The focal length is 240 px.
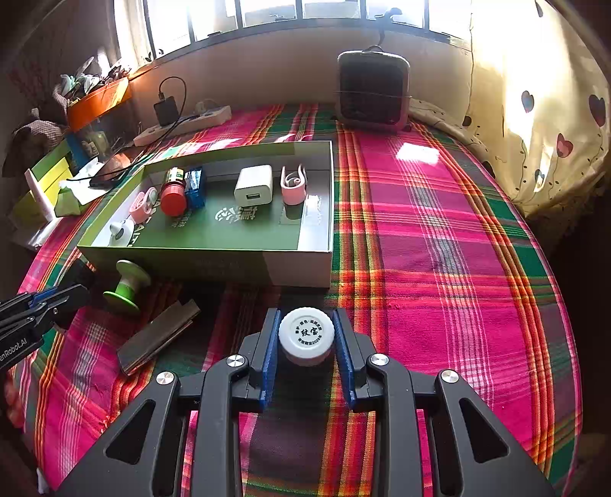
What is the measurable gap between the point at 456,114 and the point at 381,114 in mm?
270

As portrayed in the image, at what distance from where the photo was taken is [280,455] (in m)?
0.09

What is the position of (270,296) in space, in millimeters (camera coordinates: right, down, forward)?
(-22, 26, 148)

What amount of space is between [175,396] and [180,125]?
52.5 cm

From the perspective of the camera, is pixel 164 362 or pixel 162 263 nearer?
pixel 164 362

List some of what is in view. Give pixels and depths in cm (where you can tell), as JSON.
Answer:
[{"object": "white charger", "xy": [253, 185], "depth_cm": 19.3}, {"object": "white round jar", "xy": [306, 335], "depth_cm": 10.6}, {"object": "red-capped bottle", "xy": [174, 193], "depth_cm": 19.1}, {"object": "black adapter", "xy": [167, 111], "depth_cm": 39.6}, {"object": "green open box", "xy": [213, 263], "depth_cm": 13.9}, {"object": "curtain", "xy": [535, 96]}]

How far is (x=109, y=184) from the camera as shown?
28.7cm

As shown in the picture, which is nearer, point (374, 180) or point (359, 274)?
point (359, 274)

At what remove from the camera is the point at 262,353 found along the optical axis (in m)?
0.08

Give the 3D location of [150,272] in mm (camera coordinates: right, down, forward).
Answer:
(-120, 12, 156)

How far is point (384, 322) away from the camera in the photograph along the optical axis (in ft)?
0.43

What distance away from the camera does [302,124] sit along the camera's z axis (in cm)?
35.5

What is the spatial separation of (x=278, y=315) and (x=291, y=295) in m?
0.04

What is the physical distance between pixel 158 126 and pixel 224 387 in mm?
618

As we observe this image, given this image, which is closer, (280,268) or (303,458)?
(303,458)

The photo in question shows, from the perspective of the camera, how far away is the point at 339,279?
153 mm

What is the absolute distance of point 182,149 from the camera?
13.29 inches

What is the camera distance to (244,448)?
89 mm
